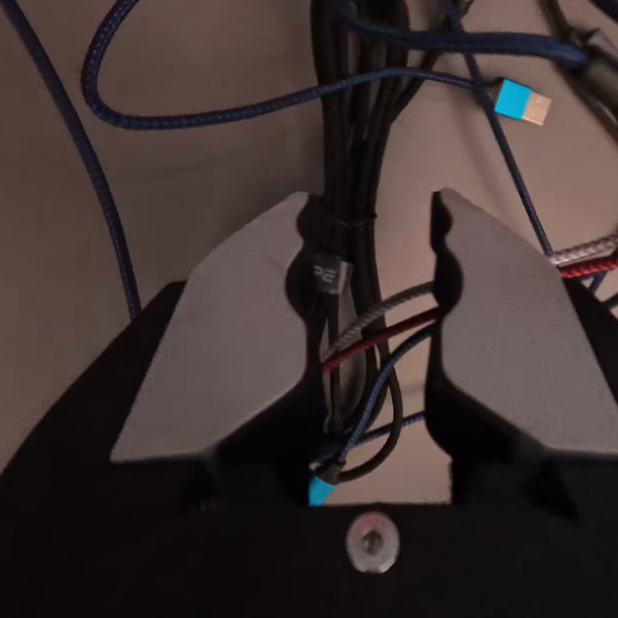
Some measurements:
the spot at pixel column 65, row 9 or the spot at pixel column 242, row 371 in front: the spot at pixel column 242, row 371
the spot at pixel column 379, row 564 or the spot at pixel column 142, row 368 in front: the spot at pixel column 379, row 564
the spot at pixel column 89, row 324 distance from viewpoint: 0.186 m
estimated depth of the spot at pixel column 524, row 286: 0.087 m
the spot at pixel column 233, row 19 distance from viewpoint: 0.152 m
